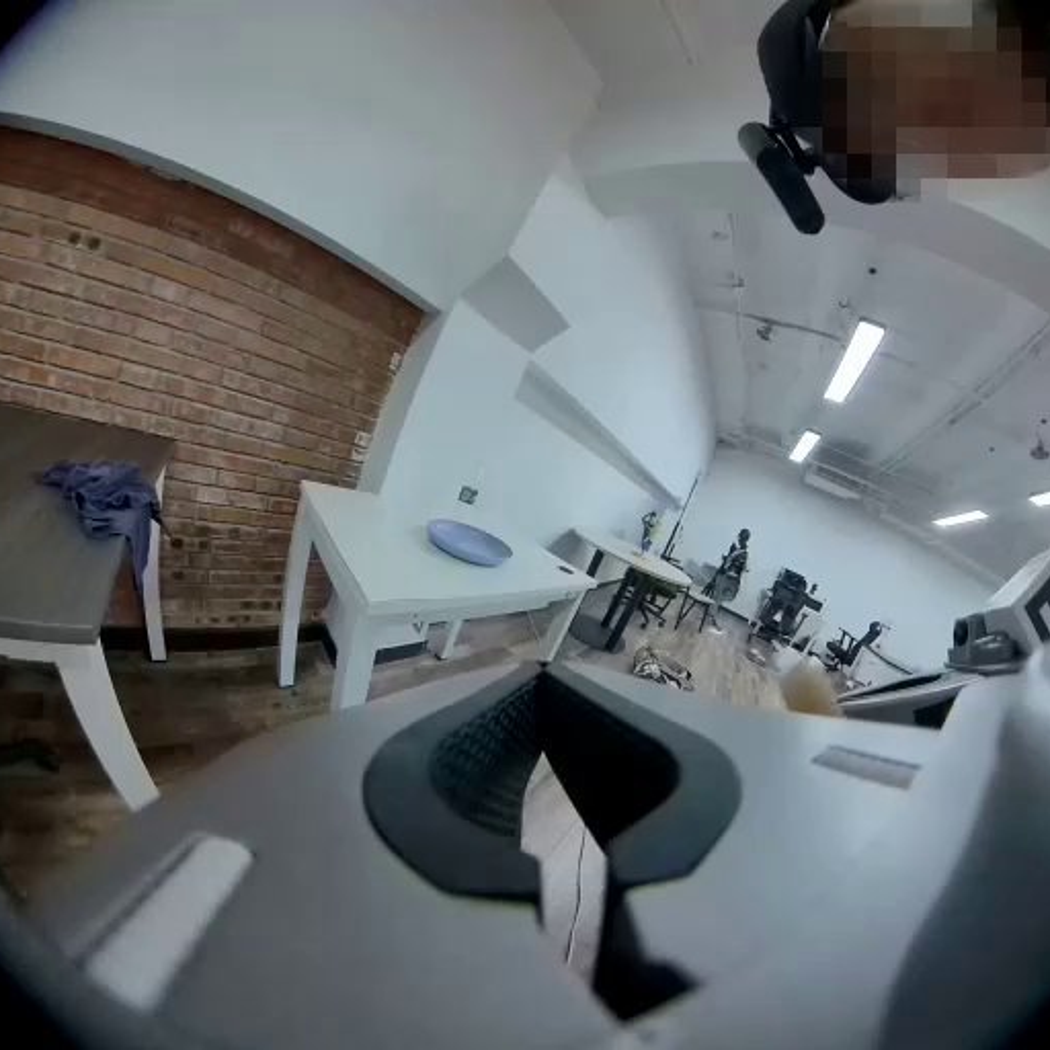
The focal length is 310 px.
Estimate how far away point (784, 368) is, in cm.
271.9
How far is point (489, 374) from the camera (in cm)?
109.3
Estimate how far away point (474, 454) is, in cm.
120.0
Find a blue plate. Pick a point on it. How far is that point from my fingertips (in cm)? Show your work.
Where the fingertips would meet: pixel (559, 659), depth ≈ 11.0 cm
Blue plate: pixel (482, 544), depth ≈ 90.6 cm
Ahead = object depth - fingertip depth = 90.6 - 11.0 = 79.6 cm
Right of the fingertips ≈ -17.3 cm
Down from the fingertips ≈ 2.6 cm
Straight-line distance = √(ahead² + right² + down²) = √(79.6² + (-17.3)² + 2.6²) = 81.5 cm
